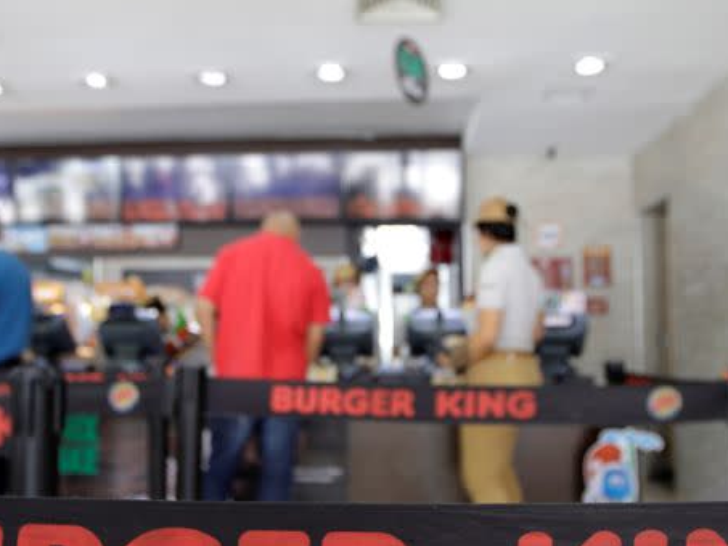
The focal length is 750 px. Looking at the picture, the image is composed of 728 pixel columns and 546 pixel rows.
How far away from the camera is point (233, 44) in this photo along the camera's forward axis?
3794 mm

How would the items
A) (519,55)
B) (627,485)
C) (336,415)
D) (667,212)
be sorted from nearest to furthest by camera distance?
(336,415) < (627,485) < (519,55) < (667,212)

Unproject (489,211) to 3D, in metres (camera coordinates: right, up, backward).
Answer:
(0.48, 0.24, -2.88)

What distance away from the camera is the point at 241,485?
3355 millimetres

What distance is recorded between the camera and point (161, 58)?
401cm

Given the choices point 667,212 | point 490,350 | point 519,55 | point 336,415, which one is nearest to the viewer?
point 336,415

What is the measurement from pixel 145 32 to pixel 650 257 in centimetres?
422

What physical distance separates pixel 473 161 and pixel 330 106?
156 centimetres

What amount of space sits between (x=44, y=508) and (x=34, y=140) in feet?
19.9

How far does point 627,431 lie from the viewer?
3.37 metres

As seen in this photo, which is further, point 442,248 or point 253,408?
point 442,248

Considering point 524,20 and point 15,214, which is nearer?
point 524,20

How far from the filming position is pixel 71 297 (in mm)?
6152

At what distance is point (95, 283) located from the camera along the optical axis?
20.2 ft

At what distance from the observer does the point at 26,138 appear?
20.2 ft

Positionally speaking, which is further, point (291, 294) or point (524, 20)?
point (524, 20)

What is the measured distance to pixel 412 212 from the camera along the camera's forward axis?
234 inches

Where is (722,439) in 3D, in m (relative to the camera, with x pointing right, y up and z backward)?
(2.04, -0.94, -4.33)

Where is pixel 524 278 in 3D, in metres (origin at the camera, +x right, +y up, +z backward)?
(0.59, -0.02, -2.75)

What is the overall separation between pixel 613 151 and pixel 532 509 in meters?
5.76

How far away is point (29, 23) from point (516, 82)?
2.66m

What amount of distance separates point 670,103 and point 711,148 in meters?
0.48

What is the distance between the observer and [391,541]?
0.79 m
